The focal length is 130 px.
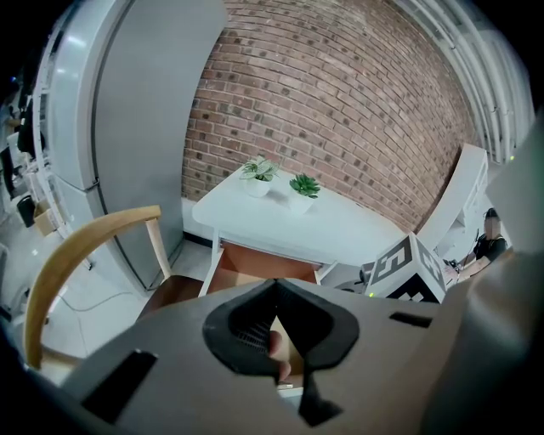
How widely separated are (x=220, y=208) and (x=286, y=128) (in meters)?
0.63

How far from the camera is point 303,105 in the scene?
0.54 m

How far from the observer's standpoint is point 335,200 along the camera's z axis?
569 millimetres

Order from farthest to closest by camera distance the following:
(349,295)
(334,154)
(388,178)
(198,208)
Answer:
(388,178) → (334,154) → (198,208) → (349,295)

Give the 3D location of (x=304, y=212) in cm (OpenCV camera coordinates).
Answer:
(8.0, -0.9, 31.9)

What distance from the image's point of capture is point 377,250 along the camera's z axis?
1.046ft

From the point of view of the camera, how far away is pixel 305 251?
0.686ft

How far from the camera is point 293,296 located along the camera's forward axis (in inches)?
3.05

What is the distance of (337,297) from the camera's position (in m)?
0.06

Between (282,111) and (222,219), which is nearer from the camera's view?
(222,219)

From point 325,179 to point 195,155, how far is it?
2.685 feet

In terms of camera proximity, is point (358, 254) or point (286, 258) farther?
point (286, 258)

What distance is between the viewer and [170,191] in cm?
60.7

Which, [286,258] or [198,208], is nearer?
[198,208]

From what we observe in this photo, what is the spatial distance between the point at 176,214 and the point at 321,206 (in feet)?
2.87

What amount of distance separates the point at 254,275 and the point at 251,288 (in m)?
0.34

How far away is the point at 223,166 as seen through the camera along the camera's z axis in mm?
717

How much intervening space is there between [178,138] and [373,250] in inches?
36.70

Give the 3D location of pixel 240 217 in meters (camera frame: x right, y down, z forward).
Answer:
(-0.054, 0.003, 0.211)

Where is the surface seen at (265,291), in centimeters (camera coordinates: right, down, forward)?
(-0.5, 5.4, 8.4)

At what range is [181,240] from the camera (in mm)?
910

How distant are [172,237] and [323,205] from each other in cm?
96.0

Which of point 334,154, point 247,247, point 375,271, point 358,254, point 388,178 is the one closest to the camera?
point 375,271
